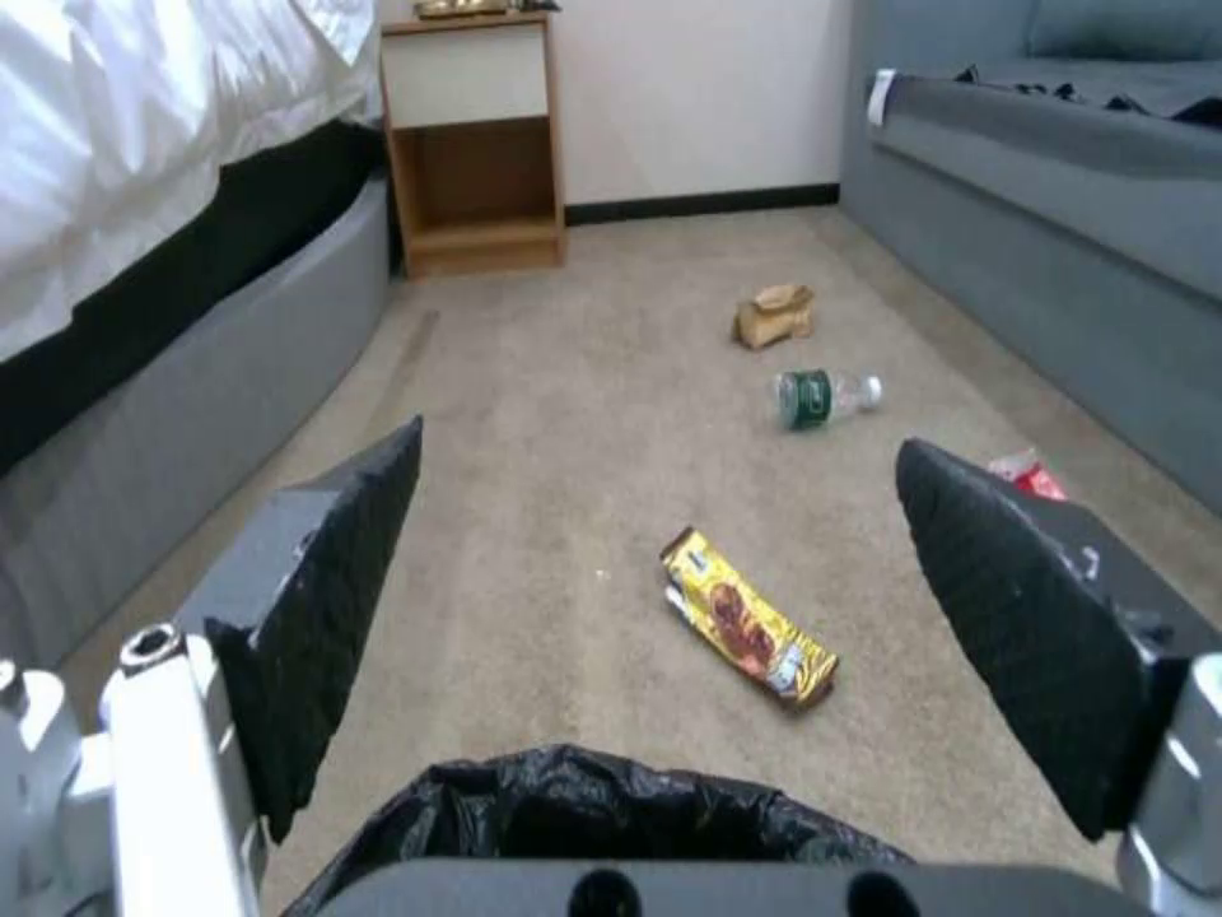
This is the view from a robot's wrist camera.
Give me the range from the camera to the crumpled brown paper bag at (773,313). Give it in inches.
45.5 in from the camera.
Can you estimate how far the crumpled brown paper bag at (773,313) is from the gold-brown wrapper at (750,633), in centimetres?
Around 64.8 cm, point to point.
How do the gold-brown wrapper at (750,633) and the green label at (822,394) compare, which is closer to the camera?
The gold-brown wrapper, I think.
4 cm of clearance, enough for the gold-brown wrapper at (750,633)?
no
